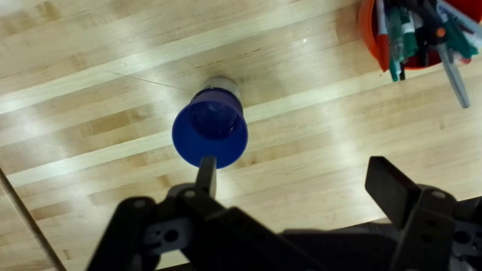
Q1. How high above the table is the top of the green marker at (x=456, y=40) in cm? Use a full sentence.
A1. Measured up from the table, the highest point of the green marker at (x=456, y=40) is at 9.8 cm.

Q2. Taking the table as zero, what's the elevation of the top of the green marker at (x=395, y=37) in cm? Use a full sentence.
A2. Measured up from the table, the highest point of the green marker at (x=395, y=37) is at 9.2 cm.

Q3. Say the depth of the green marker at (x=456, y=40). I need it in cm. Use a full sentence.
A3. The green marker at (x=456, y=40) lies at roughly 33.5 cm from the camera.

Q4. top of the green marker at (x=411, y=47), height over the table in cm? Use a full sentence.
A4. The top of the green marker at (x=411, y=47) is 8.3 cm above the table.

